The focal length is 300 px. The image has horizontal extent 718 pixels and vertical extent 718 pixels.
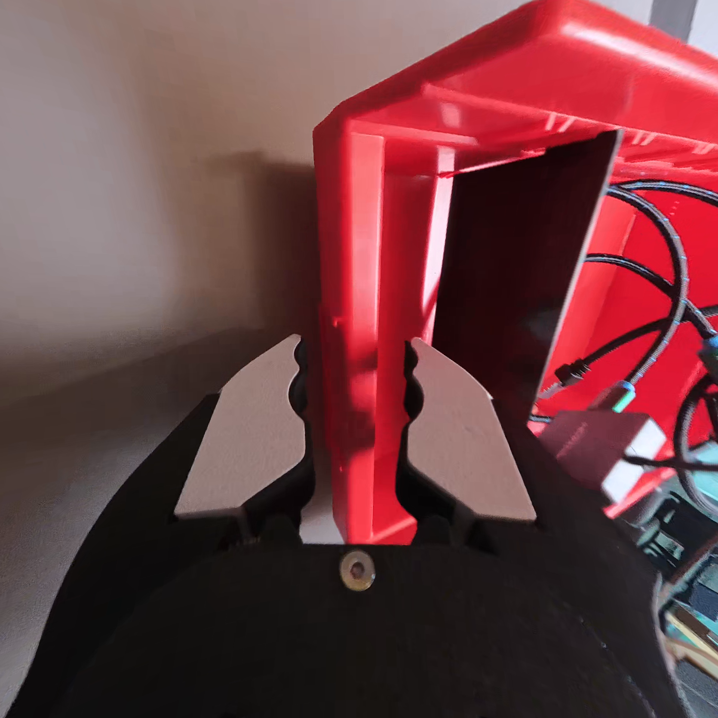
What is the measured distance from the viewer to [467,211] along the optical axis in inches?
6.06

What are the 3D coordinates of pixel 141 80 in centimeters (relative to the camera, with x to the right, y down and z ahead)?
(-7.4, -9.4, 10.2)

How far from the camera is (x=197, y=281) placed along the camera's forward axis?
0.434 feet

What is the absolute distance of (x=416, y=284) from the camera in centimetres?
17.4

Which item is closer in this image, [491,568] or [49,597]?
[491,568]

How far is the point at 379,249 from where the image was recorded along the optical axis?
107 mm

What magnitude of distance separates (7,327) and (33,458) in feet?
0.20

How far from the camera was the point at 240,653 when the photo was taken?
41 mm

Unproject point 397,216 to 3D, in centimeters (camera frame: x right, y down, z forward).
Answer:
(2.0, -7.3, 15.4)

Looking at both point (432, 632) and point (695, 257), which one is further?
point (695, 257)

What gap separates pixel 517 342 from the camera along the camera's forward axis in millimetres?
139

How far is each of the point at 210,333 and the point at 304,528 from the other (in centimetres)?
16.5

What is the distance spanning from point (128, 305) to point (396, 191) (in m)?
0.13

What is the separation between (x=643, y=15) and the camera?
0.18 meters

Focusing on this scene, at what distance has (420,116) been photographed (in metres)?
0.08

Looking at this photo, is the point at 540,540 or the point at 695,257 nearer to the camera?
the point at 540,540

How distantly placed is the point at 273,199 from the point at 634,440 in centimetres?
21.7

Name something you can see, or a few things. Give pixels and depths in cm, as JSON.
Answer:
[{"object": "red bin", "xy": [505, 89], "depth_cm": 6.9}]
